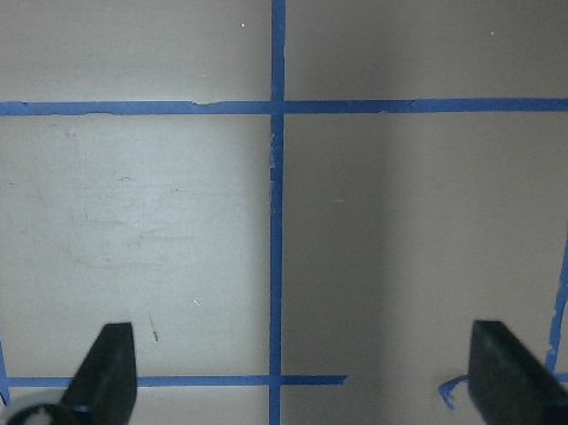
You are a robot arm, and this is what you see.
Seen from the camera, the spot at (69, 318) lies at a depth of 46.7cm.
Looking at the spot at (23, 4) and the spot at (154, 326), what sits nearer the lens is the spot at (23, 4).
In camera coordinates, the spot at (555, 339) has a depth of 49.3cm.
The camera sees the spot at (335, 193) at a depth of 44.1cm.
The spot at (228, 319) appears at a camera distance of 47.4cm.
The camera is separated from the spot at (195, 60) by 40.3cm.
